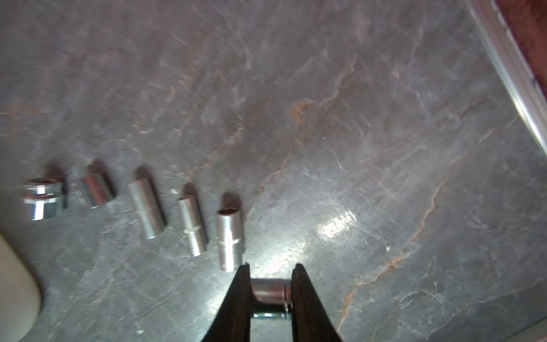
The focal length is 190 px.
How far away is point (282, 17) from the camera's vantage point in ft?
0.511

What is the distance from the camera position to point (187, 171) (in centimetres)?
17.3

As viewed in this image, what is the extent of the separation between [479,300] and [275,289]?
0.705ft

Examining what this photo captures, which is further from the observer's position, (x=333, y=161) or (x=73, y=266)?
(x=73, y=266)

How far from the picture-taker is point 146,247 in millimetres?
182

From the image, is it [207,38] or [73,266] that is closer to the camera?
[207,38]

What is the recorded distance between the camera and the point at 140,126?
0.170 metres

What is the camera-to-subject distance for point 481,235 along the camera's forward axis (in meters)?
0.165

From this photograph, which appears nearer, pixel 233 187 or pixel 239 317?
pixel 239 317

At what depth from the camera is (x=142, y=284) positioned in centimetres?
18.6

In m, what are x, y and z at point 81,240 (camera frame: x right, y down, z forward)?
(-0.182, 0.065, 0.184)

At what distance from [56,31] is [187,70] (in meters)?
0.119

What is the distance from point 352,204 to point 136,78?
0.703 feet

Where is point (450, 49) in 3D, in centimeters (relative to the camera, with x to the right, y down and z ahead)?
(14.3, -8.8, 15.2)

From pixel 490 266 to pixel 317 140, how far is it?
7.24 inches

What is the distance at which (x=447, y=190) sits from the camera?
16.3 cm

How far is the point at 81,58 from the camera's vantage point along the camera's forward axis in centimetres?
16.7

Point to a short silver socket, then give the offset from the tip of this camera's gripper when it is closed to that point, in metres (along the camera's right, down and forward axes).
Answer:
(269, 291), offset (-0.001, -0.002, -0.014)
